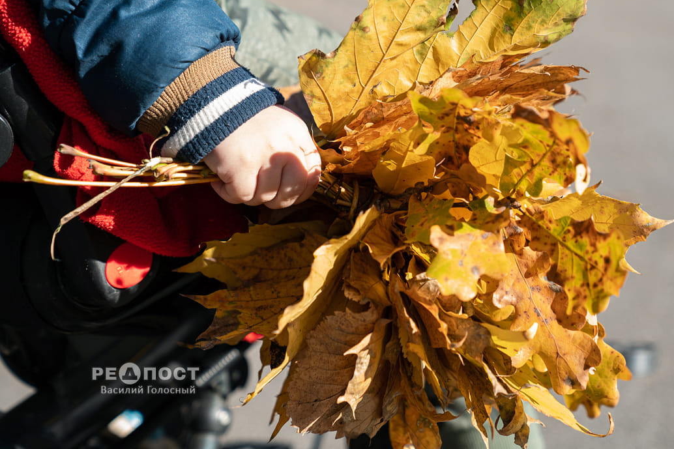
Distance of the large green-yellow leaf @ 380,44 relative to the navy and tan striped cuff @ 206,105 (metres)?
They're about 0.098 m apart.

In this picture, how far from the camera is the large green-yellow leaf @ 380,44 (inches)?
Looks like 18.4 in.

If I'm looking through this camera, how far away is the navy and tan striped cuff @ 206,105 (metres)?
Roughly 0.455 m from the viewpoint.

